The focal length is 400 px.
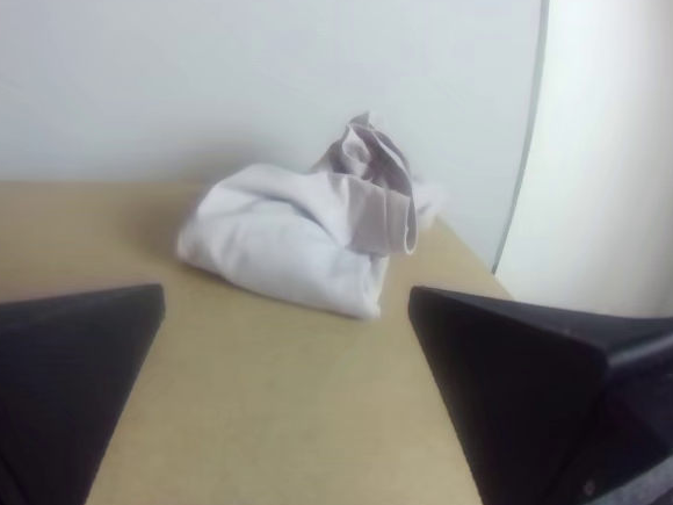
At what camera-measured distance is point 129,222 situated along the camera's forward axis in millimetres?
411

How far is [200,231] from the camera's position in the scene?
0.300 metres

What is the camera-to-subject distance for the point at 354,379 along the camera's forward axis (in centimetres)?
26.2

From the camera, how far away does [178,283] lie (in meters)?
0.326

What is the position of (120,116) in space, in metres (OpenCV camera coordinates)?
(-0.359, -0.219, 0.565)

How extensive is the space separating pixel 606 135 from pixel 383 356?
0.859 meters

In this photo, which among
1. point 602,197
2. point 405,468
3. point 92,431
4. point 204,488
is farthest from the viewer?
point 602,197

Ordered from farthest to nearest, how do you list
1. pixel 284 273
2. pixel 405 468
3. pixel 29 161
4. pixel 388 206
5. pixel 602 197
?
pixel 602 197, pixel 29 161, pixel 388 206, pixel 284 273, pixel 405 468

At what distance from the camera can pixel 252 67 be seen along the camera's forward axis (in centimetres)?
57.4

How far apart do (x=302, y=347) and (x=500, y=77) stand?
0.640 meters

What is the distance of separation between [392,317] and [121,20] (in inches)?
23.21

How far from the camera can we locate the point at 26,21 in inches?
17.08

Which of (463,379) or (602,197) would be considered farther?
(602,197)

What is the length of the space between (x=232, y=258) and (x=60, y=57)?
526 mm

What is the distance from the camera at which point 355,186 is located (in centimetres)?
36.0

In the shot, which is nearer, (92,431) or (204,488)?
(92,431)

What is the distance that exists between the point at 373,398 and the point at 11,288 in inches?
12.47

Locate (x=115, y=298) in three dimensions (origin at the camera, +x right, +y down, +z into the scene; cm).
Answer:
(-4.8, 1.2, 7.9)

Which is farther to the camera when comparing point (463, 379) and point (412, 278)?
point (412, 278)

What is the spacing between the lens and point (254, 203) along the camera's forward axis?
0.319m

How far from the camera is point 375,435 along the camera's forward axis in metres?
0.221

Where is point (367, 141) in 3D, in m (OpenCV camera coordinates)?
(0.030, -0.103, 0.361)

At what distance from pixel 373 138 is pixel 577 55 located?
2.128 feet
